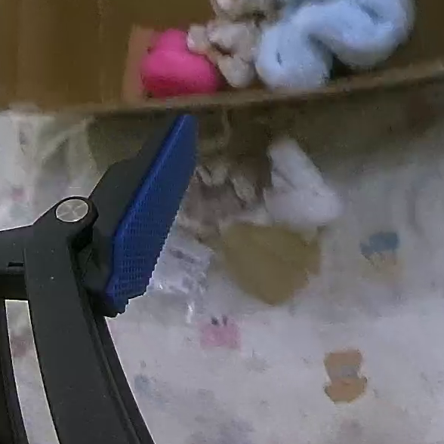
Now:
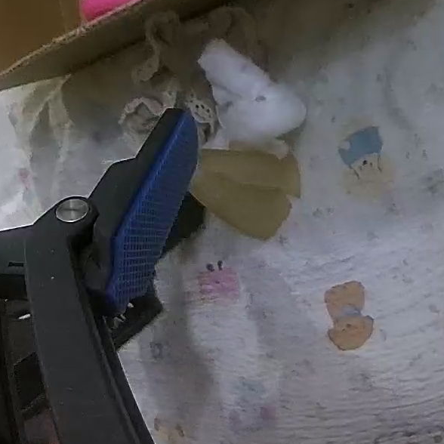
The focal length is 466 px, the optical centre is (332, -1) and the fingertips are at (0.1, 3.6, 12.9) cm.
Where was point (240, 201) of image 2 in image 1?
[261, 266]
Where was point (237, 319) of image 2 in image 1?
[235, 368]
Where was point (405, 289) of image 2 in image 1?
[400, 359]
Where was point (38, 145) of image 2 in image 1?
[49, 171]
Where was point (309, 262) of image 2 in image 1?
[314, 328]
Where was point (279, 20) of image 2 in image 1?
[328, 127]
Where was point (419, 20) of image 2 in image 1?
out of view
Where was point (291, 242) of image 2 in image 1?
[300, 310]
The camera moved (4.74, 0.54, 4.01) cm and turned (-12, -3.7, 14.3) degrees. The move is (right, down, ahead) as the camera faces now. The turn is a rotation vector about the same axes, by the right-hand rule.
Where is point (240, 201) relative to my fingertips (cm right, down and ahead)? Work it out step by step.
Match in image 1: (261, 266)
Lens distortion: too large to triangulate
Estimated depth ≈ 17.2 cm
Right of the camera ≈ -3.7 cm
Down from the camera ≈ 8.1 cm
Offset = (right, down, depth) - fingertips = (-3.7, 8.1, 17.2) - (0.1, 3.6, 12.9) = (-3.8, 4.5, 4.3) cm
Between the fingers? no
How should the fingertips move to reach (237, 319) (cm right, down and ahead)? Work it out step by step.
Match in image 1: (235, 368)
Lens distortion: too large to triangulate
Estimated depth ≈ 16.4 cm
Right of the camera ≈ -4.1 cm
Down from the camera ≈ 13.9 cm
Offset = (right, down, depth) - fingertips = (-4.1, 13.9, 16.4) - (0.1, 3.6, 12.9) = (-4.2, 10.3, 3.5) cm
Between the fingers? no
